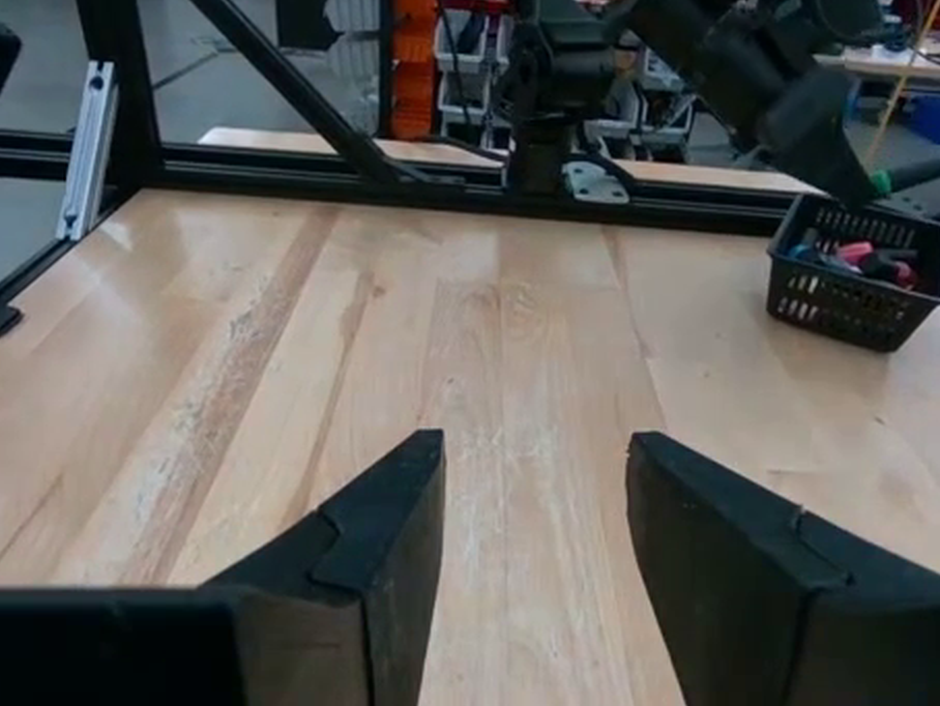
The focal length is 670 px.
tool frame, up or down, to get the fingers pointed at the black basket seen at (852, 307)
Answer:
down
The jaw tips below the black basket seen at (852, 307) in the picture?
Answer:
yes
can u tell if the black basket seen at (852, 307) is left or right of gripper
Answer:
right
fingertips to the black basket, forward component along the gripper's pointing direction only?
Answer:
0.331 meters
